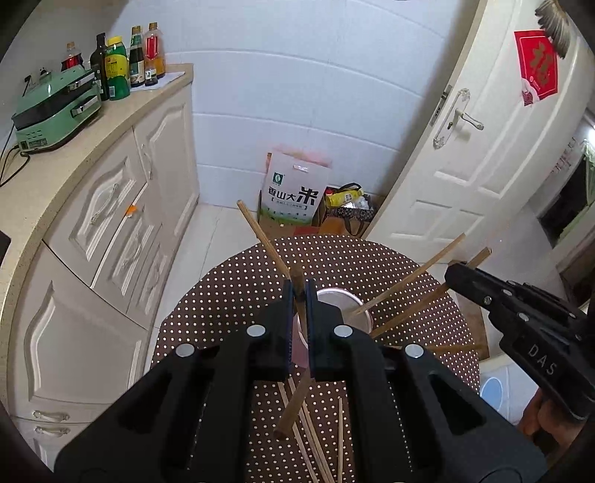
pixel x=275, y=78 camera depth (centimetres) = 73.3
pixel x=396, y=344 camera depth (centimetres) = 30.8
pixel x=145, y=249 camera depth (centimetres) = 69.0
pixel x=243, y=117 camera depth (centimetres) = 86.4
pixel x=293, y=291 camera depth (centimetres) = 11.7
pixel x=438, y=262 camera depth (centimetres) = 136.0
